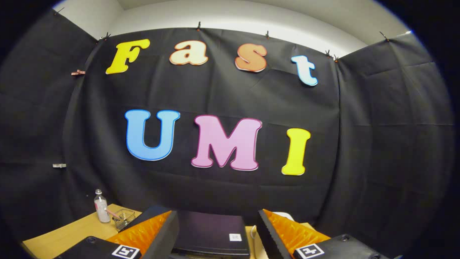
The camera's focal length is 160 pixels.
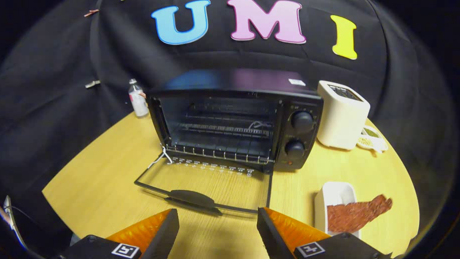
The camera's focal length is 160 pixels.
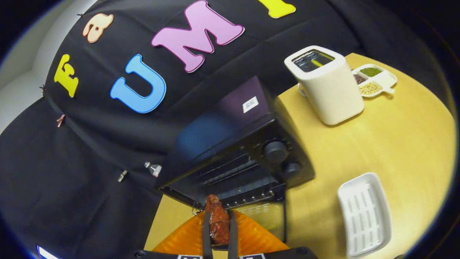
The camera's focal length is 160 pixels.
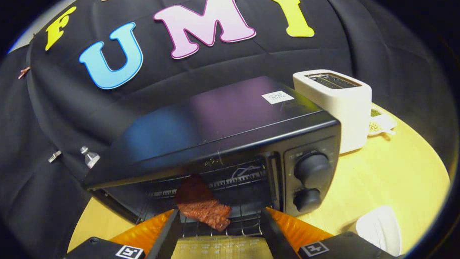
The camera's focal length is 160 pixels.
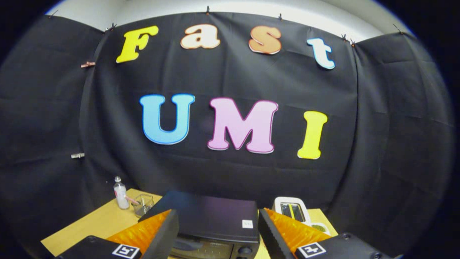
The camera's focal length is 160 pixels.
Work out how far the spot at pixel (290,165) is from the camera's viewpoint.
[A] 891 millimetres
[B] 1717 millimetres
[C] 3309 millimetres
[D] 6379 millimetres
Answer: A
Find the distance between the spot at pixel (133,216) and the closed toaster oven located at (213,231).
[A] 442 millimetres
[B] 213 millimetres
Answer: A
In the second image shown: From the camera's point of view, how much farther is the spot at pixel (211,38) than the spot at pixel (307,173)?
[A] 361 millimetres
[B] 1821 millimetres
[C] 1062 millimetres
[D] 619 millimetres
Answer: A
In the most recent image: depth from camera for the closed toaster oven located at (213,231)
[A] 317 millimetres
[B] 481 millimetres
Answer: A
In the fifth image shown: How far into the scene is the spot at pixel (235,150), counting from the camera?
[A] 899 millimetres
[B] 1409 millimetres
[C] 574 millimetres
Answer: A
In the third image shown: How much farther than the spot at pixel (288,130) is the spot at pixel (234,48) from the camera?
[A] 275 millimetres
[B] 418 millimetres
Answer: B
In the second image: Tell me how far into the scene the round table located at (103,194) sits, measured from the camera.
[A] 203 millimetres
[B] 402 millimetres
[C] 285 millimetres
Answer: C
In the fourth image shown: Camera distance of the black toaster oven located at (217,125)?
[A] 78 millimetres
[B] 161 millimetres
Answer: B
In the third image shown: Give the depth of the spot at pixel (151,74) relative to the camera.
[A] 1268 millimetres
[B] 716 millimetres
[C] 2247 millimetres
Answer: B
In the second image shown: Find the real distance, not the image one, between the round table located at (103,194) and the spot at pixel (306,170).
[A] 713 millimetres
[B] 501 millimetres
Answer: B
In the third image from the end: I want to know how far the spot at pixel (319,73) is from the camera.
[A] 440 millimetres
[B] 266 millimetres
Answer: B
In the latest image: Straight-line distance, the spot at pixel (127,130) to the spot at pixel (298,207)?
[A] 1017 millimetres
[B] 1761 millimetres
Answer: A
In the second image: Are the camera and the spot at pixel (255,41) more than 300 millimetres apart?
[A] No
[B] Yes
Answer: B
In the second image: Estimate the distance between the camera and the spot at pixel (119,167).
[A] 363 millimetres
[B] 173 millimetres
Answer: A
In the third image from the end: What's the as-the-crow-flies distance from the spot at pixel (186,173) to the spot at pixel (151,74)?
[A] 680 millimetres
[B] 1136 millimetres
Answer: A
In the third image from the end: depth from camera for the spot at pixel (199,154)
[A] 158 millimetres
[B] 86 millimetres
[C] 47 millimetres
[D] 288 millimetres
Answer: D
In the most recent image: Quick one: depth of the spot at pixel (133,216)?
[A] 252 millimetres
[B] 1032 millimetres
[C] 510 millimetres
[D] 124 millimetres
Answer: C
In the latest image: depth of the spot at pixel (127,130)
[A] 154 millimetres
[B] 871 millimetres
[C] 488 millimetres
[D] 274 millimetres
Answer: B
